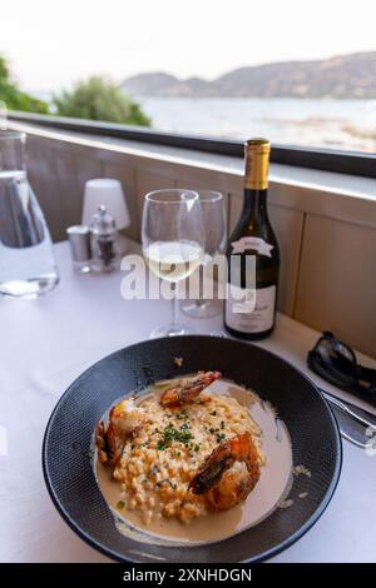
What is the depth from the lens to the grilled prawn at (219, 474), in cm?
40.3
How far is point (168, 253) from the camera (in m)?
0.661
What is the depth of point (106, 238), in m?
1.008
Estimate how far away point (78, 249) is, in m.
1.002
